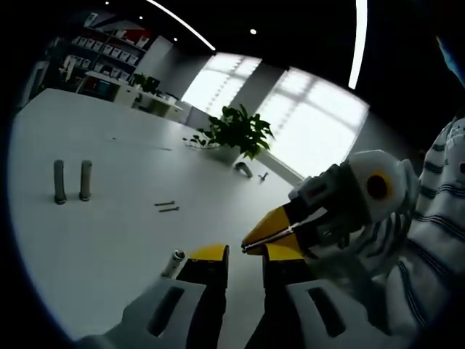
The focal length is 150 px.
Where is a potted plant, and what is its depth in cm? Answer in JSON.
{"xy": [237, 134], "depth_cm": 87.6}
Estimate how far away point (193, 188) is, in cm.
42.4
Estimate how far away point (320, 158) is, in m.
2.239
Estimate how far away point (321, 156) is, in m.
2.236
